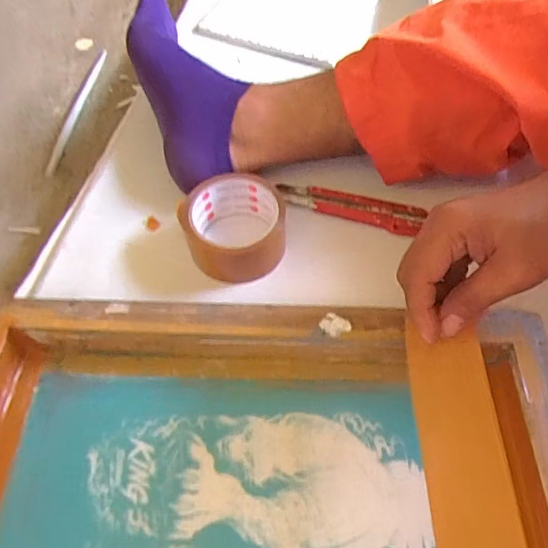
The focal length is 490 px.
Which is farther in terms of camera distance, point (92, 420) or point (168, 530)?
point (92, 420)

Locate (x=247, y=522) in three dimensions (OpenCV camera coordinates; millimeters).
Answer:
(-19, 175, 342)

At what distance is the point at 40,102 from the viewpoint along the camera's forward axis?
70.1cm

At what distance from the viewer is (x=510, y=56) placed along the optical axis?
1.280 ft

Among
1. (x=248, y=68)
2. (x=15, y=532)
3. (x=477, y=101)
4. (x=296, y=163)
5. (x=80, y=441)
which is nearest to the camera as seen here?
(x=15, y=532)

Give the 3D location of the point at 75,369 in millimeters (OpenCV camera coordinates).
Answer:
(-165, 79, 402)

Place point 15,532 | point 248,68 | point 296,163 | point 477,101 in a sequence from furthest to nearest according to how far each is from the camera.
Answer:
1. point 248,68
2. point 296,163
3. point 477,101
4. point 15,532

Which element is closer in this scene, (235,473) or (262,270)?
(235,473)

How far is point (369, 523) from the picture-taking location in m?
0.343

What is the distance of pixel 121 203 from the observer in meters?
0.494

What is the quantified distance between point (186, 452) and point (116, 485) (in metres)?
0.054

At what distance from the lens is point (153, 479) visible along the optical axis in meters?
0.358

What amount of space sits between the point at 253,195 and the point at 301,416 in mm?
211

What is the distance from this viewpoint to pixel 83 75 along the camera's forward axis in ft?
2.394

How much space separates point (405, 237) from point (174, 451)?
28.5 cm

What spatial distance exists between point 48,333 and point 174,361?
10.2cm

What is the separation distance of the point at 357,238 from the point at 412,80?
0.151 meters

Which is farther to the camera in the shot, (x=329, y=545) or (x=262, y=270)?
(x=262, y=270)

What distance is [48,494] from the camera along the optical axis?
347 mm

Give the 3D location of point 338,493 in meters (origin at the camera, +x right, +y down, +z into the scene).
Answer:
(0.047, 0.160, 0.354)

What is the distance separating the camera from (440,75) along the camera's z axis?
40.6 cm

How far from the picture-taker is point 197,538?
13.27 inches

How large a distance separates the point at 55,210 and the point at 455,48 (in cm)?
46.6
